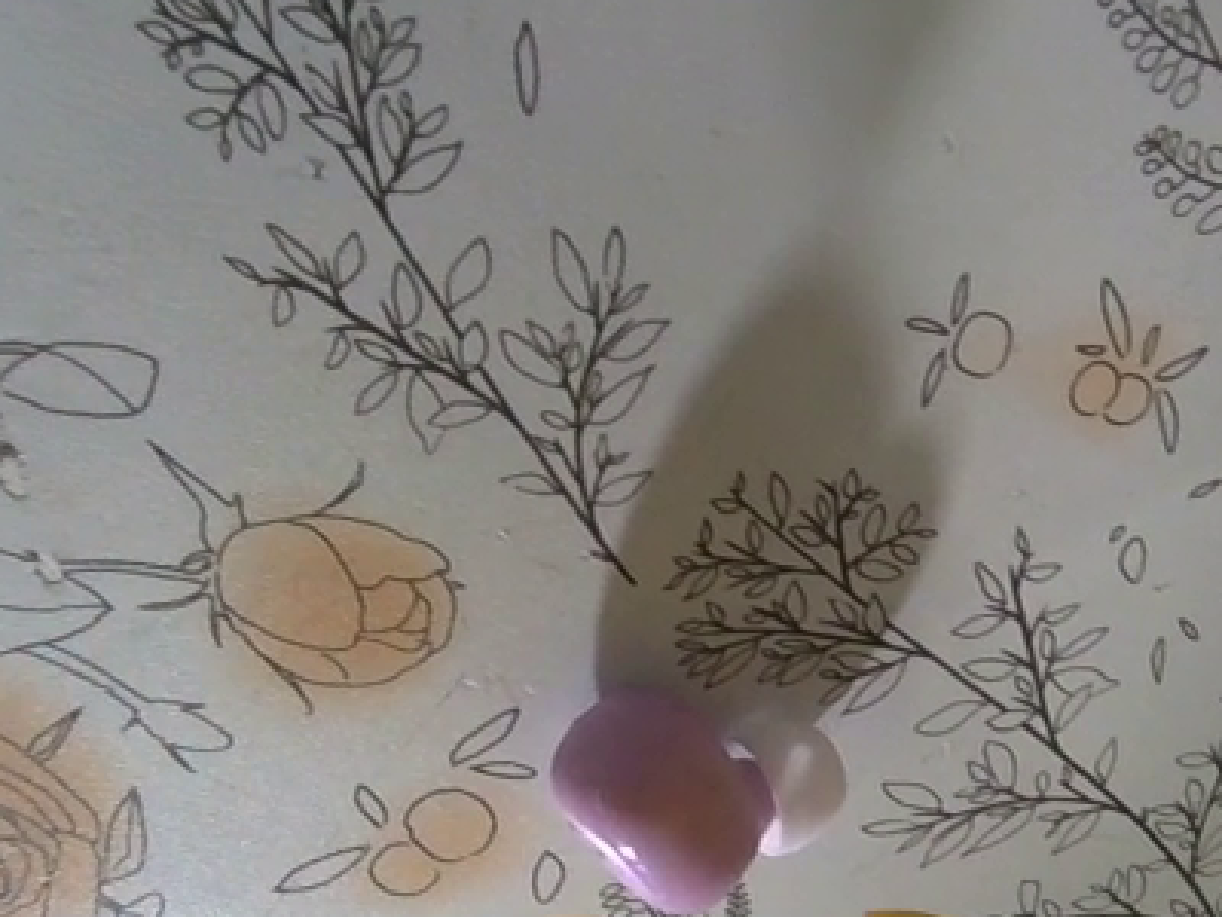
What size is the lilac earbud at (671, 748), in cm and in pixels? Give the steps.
Physical size ≈ 1.9 cm
Endpoints: (623, 691), (760, 852)
Apparent size = √((760 − 623)² + (852 − 691)²) = 211 px
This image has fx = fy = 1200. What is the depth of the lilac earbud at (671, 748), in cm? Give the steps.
Depth = focal length × physical size / apparent size = 1200 × 1.9 / 211 = 10.8 cm
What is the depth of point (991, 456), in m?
0.11
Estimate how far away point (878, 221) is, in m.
0.09
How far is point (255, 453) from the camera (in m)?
0.09
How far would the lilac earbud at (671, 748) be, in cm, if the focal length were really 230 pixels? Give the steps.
Depth = focal length × physical size / apparent size = 230 × 1.9 / 211 = 2.1 cm
